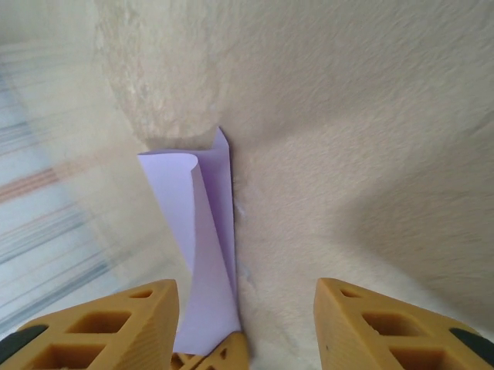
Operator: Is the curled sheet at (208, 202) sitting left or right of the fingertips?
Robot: left
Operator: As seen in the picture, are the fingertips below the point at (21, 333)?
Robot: no
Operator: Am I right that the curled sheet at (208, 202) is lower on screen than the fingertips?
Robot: no
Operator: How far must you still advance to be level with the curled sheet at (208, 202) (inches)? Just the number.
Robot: 2.1
